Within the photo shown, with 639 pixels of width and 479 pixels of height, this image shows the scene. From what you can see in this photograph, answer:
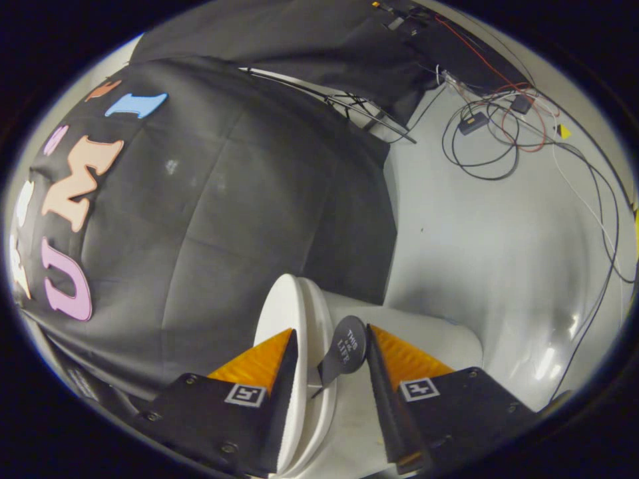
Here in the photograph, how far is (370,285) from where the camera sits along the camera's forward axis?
68.0cm

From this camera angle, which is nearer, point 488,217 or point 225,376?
point 225,376

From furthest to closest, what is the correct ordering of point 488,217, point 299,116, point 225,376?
point 299,116 > point 488,217 > point 225,376

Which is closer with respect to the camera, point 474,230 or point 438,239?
point 474,230

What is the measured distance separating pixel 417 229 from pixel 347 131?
1.718ft

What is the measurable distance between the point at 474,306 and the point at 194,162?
0.80 meters

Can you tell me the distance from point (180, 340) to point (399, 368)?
67.3 cm

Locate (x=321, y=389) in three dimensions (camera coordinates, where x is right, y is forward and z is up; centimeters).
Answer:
(0.0, 12.1, -12.3)

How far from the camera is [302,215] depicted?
0.63 metres

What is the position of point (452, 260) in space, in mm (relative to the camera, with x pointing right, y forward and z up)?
(304, 431, -52)

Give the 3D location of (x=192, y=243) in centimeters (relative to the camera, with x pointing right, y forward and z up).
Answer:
(-34.5, 52.0, -0.8)

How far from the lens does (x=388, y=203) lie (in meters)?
0.76

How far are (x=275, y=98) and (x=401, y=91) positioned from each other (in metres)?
0.49

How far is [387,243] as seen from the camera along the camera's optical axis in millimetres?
713

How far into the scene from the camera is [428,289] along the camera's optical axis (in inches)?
19.07

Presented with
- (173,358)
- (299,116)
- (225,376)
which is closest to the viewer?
(225,376)

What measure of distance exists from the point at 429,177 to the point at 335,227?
34.0cm

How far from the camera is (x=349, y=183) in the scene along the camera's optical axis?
697mm

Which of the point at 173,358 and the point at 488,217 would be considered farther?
the point at 173,358

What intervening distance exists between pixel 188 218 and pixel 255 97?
524 mm

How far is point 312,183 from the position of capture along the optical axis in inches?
25.24

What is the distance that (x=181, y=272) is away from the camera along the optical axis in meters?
0.51

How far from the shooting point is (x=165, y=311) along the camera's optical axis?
480 millimetres
